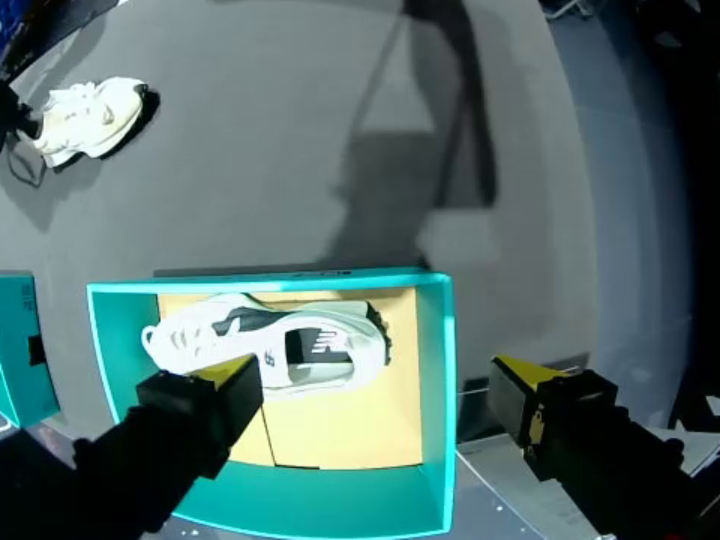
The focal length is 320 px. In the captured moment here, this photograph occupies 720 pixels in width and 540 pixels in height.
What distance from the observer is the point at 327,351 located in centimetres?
34.6

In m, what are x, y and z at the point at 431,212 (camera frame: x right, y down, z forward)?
(0.087, -0.071, 0.381)

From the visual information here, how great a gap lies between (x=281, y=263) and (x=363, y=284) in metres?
0.174

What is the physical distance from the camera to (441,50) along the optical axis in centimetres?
36.9

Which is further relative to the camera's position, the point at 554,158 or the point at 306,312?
the point at 554,158

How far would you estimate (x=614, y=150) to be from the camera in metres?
1.124

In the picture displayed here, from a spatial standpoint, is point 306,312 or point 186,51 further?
point 186,51

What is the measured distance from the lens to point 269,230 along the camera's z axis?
15.13 inches

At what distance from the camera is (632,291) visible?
45.42 inches

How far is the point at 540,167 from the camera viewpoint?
376 millimetres

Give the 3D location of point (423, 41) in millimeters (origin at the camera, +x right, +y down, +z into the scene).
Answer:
(86, -332, 368)

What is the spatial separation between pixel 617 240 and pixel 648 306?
0.459 m

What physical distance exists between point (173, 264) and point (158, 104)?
0.257 m

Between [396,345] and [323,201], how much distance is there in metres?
0.199

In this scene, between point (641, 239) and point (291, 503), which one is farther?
point (641, 239)

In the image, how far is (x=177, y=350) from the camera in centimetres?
31.5

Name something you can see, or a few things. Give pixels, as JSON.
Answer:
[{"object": "shoe", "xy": [90, 116]}]

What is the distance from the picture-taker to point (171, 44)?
372 millimetres
